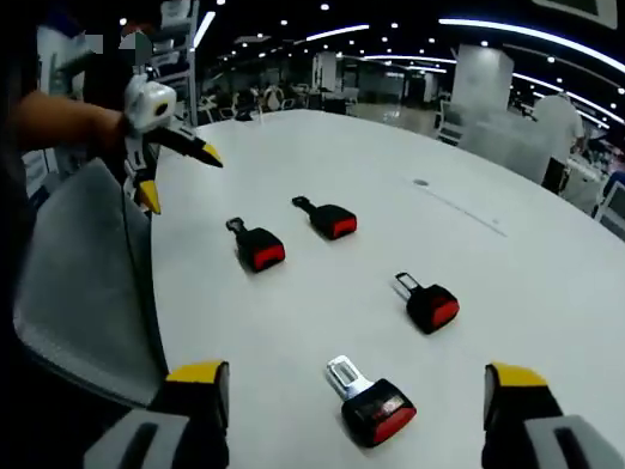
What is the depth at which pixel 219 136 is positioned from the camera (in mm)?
1508

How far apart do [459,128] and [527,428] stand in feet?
10.002

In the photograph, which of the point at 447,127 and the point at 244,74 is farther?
the point at 244,74

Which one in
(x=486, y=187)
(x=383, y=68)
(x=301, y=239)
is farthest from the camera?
(x=383, y=68)

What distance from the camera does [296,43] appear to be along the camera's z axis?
5.166 meters

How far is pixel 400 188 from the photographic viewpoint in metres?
0.653

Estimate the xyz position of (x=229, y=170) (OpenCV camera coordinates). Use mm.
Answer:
(-288, -221, 820)

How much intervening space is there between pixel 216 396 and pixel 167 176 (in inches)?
38.00

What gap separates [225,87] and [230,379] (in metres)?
6.409

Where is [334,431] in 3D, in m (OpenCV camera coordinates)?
(0.014, 0.170, 0.171)

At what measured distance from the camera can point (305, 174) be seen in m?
0.747

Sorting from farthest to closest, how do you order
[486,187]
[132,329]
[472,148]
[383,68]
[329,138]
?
[383,68]
[472,148]
[329,138]
[486,187]
[132,329]

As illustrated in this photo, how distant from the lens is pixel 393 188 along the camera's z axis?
2.122 ft

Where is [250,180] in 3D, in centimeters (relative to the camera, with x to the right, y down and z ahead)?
(-18.2, -16.0, 71.7)

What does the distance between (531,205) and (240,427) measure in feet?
3.186

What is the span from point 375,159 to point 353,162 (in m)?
0.101

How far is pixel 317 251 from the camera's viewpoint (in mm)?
401

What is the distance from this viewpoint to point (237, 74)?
5061mm

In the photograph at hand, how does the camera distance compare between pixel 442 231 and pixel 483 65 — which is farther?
pixel 483 65

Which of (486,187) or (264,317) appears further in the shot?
(486,187)

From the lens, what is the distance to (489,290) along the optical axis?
308 millimetres

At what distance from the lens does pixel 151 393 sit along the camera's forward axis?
0.619 feet

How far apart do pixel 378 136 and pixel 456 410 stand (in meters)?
1.410
